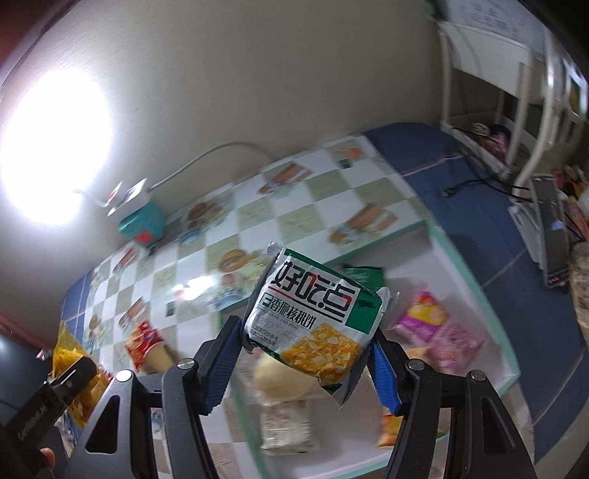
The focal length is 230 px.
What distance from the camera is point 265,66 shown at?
0.930 feet

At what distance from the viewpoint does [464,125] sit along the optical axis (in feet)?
1.323

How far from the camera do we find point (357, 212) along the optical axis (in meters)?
0.321

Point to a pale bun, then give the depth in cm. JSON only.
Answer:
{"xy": [276, 376], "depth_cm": 18.3}

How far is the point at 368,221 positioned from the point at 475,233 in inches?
6.54

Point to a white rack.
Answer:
[521, 114]

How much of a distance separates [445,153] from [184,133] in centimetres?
50.5

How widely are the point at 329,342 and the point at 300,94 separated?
426 mm

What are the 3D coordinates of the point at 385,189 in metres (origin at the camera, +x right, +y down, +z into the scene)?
(0.137, -0.110, 0.329)

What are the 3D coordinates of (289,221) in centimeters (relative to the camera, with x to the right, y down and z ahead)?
(-1.4, -5.8, 34.8)

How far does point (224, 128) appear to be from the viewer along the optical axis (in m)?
0.357

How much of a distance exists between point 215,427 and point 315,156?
18.76 inches

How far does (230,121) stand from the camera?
0.351 m

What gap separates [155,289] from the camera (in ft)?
1.169

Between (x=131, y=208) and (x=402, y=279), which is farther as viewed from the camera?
(x=131, y=208)

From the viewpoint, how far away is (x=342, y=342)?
0.094m

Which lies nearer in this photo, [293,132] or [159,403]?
[159,403]

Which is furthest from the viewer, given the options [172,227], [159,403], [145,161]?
[172,227]

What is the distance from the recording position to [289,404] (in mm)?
199
